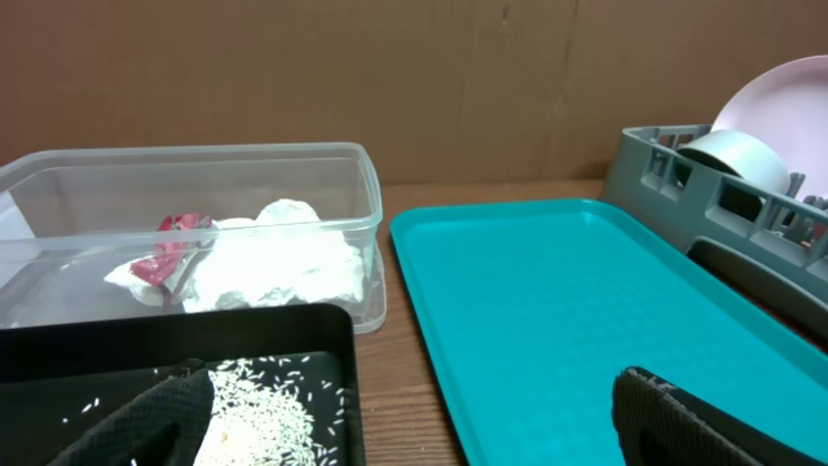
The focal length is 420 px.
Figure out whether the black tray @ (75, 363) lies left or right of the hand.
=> Left.
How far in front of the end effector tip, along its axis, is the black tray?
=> 0.151 meters.
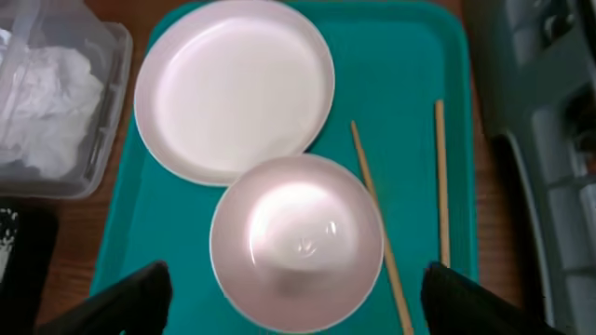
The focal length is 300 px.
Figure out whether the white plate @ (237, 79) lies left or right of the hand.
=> Left.
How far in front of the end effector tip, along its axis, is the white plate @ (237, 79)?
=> 0.232 meters.
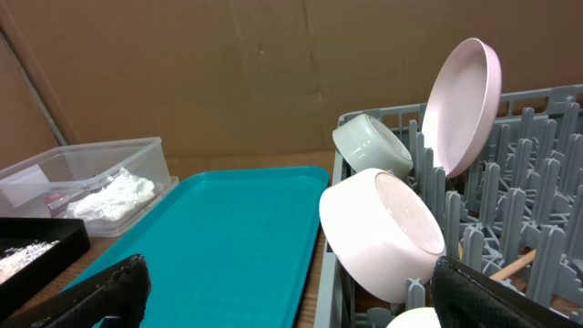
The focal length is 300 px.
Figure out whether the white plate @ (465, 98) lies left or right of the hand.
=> Right.
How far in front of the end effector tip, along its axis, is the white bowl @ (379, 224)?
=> 0.108 meters.
